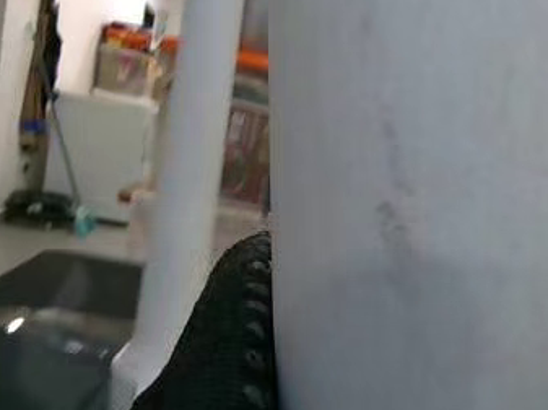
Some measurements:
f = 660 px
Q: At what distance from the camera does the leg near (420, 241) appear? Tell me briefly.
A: Approximately 5.6cm.
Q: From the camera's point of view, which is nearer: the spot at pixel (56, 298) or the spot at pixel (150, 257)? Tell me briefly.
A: The spot at pixel (150, 257), by the look of it.
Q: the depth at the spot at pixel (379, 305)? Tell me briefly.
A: Its depth is about 5.7cm.
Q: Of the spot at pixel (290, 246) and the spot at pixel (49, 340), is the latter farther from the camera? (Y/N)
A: Y
